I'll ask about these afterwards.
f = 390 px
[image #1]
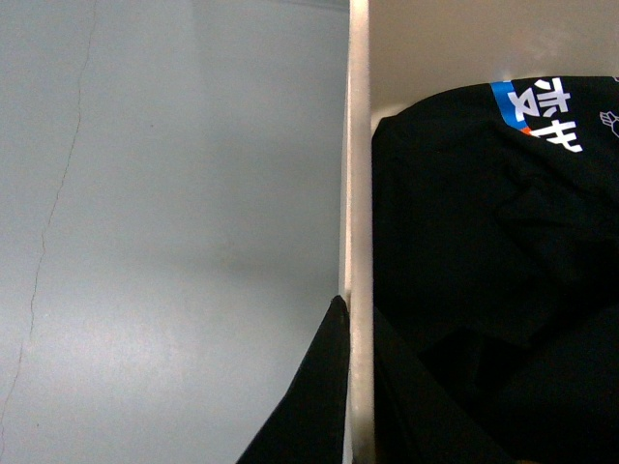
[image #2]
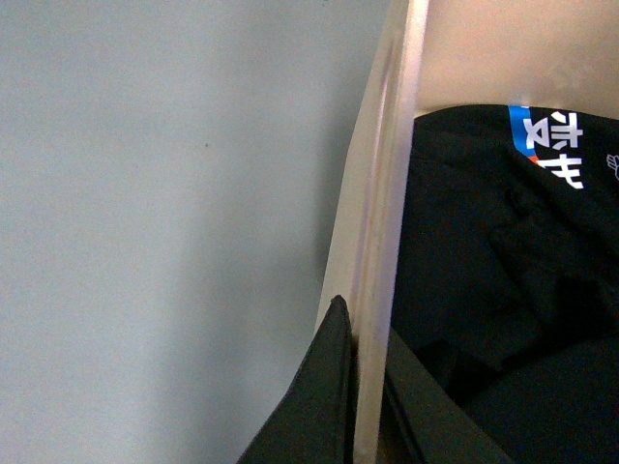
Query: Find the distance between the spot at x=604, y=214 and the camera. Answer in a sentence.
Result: The distance between the lens and the spot at x=604, y=214 is 24.4 cm.
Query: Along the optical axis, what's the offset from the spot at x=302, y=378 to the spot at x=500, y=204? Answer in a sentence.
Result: Compared with the spot at x=302, y=378, the spot at x=500, y=204 is farther from the lens by 18.8 cm.
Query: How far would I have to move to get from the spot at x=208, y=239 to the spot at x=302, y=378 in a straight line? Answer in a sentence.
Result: In the real scene, the spot at x=208, y=239 and the spot at x=302, y=378 are separated by 33.9 cm, point to point.
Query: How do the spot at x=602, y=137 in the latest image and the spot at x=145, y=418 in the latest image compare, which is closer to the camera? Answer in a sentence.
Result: Measured from the camera, the closer of the spot at x=602, y=137 in the latest image and the spot at x=145, y=418 in the latest image is the spot at x=602, y=137 in the latest image.
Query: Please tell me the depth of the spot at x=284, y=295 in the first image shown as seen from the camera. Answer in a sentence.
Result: Seen from the camera, the spot at x=284, y=295 in the first image shown lies at a depth of 28.1 cm.
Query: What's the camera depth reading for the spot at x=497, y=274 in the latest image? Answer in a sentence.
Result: In camera coordinates, the spot at x=497, y=274 in the latest image has a depth of 24.3 cm.
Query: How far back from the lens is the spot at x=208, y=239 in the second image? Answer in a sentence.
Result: The camera's distance to the spot at x=208, y=239 in the second image comes out to 39.2 cm.
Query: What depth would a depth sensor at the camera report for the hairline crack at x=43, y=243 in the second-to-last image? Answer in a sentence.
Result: The distance between the lens and the hairline crack at x=43, y=243 in the second-to-last image is 28.5 cm.
